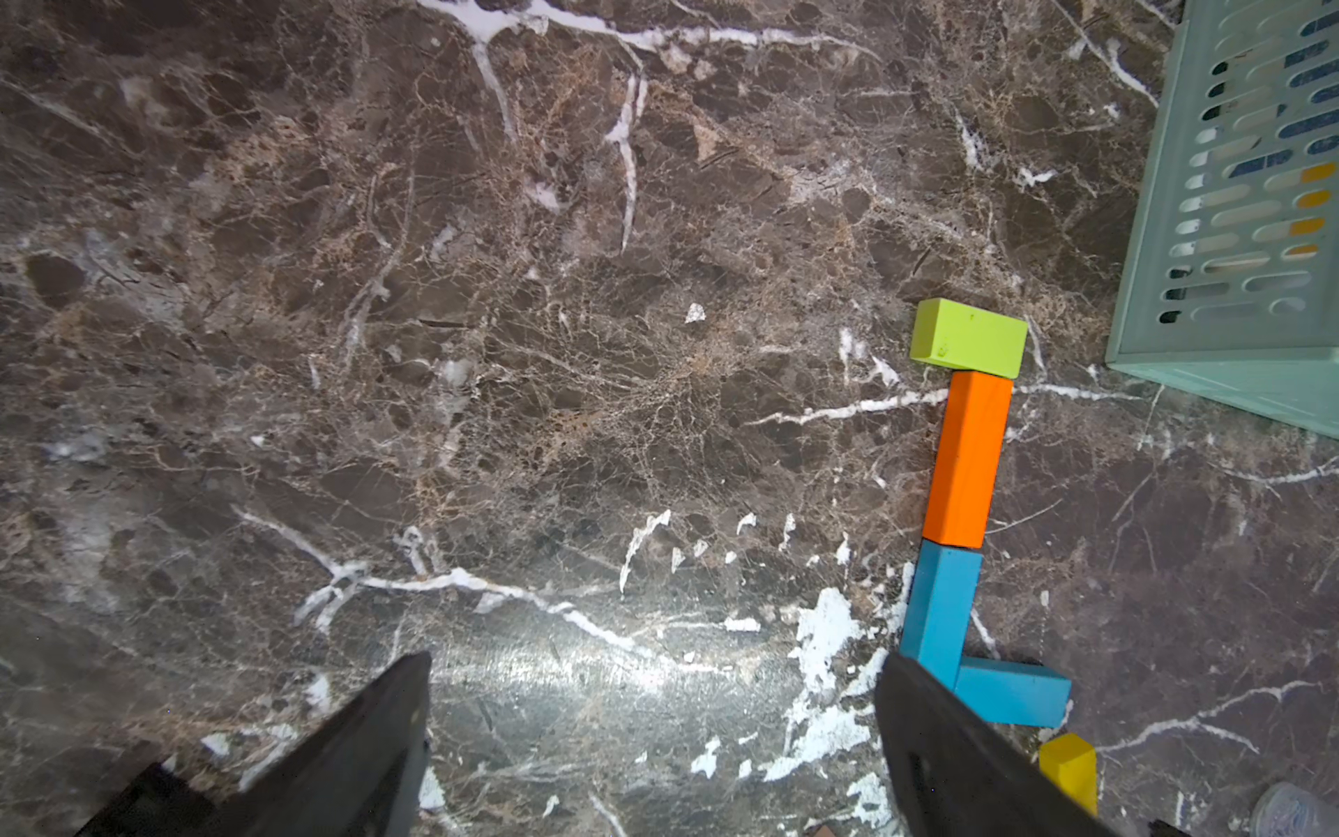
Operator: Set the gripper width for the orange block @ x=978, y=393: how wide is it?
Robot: Just about 0.033 metres.
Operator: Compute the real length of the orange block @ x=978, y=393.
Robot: Somewhere around 0.089 metres.
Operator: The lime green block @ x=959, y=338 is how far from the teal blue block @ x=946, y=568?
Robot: Around 0.117 metres.
